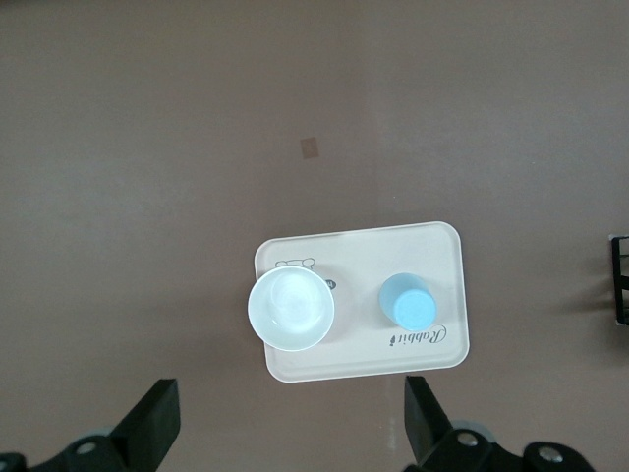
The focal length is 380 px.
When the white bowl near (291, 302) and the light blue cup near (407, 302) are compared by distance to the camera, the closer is the light blue cup.
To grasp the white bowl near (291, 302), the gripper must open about 4.6in.
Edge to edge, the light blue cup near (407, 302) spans 2.6in.
